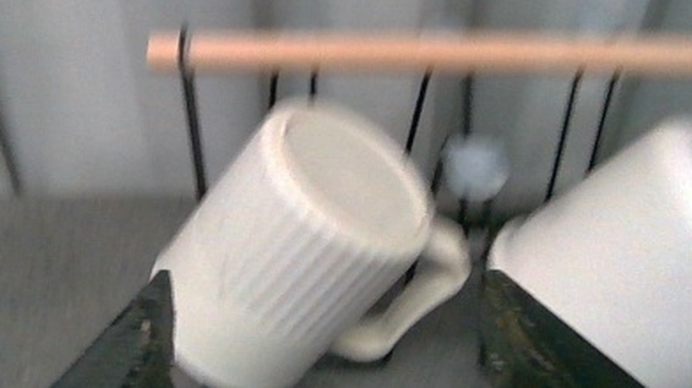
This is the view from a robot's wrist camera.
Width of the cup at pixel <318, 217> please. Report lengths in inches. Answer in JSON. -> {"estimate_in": 4.7}
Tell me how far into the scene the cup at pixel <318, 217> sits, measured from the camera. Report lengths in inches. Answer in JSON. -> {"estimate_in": 9.0}
